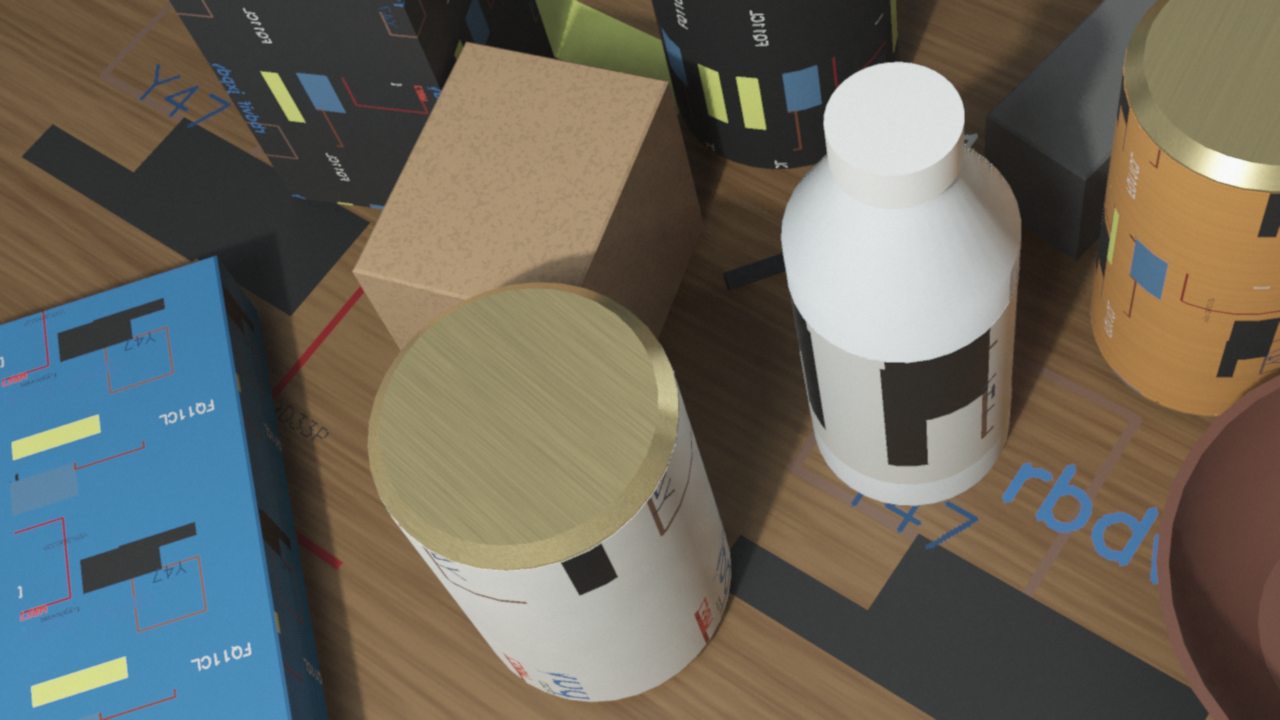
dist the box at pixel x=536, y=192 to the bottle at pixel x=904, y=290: 120 mm.
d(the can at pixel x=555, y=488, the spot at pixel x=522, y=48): 213 mm.
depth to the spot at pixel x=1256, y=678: 427 mm.
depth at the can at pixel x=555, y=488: 372 mm.
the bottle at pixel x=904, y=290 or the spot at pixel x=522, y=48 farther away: The spot at pixel x=522, y=48.
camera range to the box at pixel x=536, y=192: 454 mm.
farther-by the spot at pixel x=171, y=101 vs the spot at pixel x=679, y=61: 86 mm.
